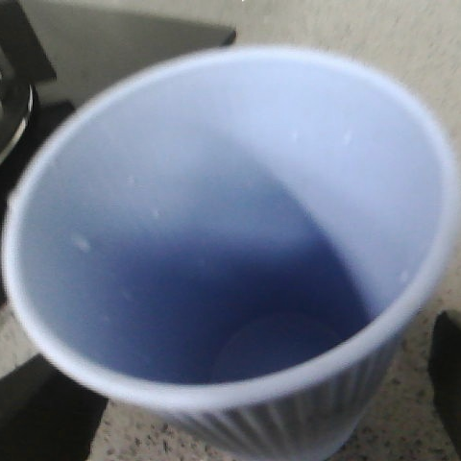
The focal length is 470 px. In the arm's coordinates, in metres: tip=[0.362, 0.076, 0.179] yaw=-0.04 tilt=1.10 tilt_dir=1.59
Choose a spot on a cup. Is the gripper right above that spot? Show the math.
Cup: pixel (234, 220)
Spot straight below the gripper: (300, 427)
Error right in the image: about -0.011 m
Error up in the image: about 0.039 m
Image right, in the arm's axes = (cos(yaw), sin(yaw)) = (cos(-0.04), sin(-0.04)) = (0.999, -0.040)
Image up, in the arm's axes = (-sin(yaw), cos(yaw)) = (0.040, 0.999)
Move = error right * image right + error up * image up = -0.011 * (0.999, -0.040) + 0.039 * (0.040, 0.999) = (-0.009, 0.039) m
New position = tip + move = (0.362, 0.076) + (-0.009, 0.039) = (0.353, 0.115) m
Distance to move = sqrt((-0.009)^2 + 0.039^2) = 0.040 m
Lined up (within 0.02 m)? 0.040 >= 0.02, so no
